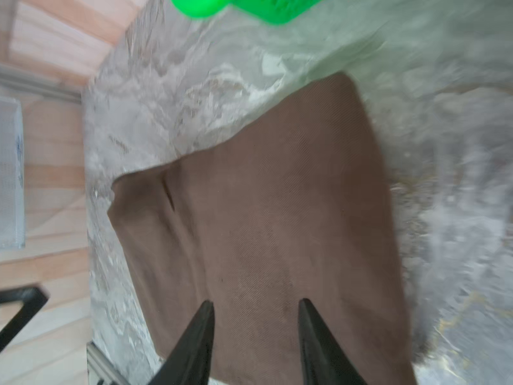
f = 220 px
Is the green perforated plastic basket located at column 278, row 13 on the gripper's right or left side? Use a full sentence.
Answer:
To center on the green perforated plastic basket, the arm must translate right.
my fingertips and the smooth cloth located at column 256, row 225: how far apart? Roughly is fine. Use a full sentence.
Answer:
Measured from the fingertips, the smooth cloth is 92 millimeters away.
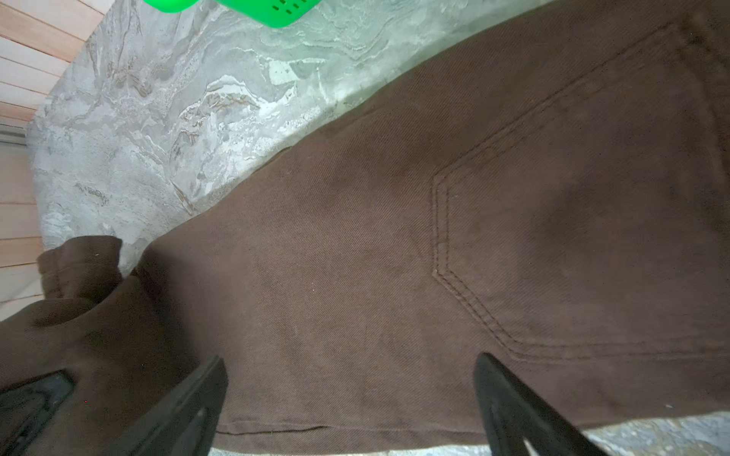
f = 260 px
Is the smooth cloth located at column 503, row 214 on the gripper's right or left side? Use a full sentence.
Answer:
To center on the smooth cloth located at column 503, row 214, the arm must translate right.
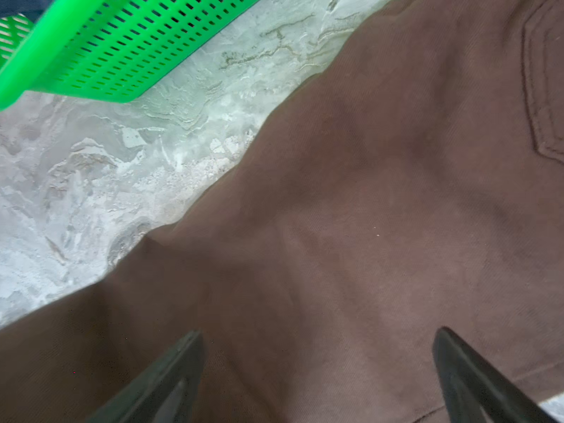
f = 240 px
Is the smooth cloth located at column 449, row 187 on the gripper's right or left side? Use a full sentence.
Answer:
To center on the smooth cloth located at column 449, row 187, the arm must translate right.
